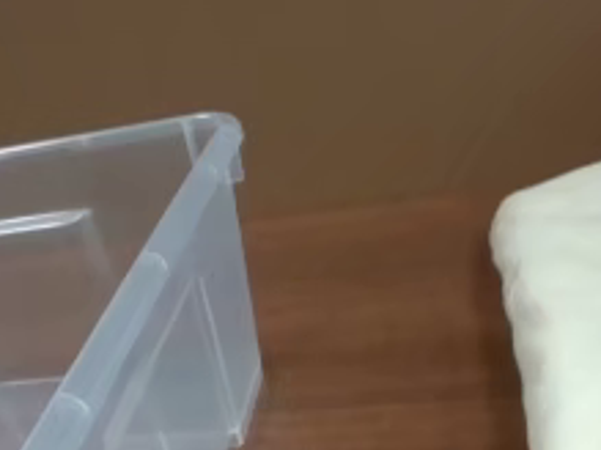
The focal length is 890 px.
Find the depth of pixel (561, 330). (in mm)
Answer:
381 mm
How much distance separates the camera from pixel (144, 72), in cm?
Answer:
59.7 cm
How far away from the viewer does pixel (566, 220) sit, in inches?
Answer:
18.3 in
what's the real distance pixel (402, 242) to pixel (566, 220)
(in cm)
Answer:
12.7 cm
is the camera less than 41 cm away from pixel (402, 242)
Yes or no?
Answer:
no
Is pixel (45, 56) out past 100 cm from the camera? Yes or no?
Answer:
no
